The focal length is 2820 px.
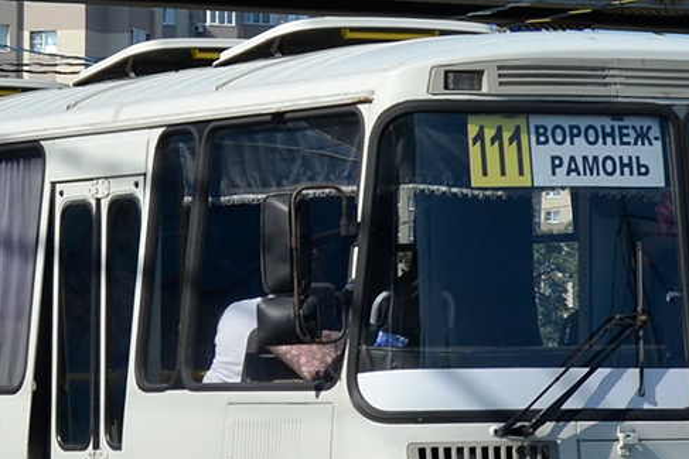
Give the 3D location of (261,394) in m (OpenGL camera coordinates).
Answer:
(-0.28, -0.55, -9.41)

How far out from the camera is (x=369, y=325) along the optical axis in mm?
9018

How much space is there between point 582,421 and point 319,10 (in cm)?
2613

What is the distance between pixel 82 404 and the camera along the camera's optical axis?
10.5 m

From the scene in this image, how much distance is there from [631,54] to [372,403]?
5.08 ft

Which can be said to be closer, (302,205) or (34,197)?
(302,205)

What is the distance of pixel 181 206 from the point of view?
10080 mm

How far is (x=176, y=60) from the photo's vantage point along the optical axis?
11.8m

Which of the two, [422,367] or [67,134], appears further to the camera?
[67,134]

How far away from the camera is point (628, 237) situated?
926 centimetres

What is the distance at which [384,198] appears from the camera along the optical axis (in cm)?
908

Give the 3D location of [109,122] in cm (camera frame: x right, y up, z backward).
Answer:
(-88, 40, -1054)

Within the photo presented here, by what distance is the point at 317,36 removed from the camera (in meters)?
10.8

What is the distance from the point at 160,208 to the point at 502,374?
1740 millimetres

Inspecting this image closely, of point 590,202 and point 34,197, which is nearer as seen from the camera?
point 590,202

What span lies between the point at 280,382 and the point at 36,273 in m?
1.81

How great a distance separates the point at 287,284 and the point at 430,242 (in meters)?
0.48

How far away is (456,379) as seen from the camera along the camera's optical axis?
8.94 metres

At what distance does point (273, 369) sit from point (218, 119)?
1.02 metres

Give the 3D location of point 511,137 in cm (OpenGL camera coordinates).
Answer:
(55, 30, -923)

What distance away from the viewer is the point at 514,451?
889cm
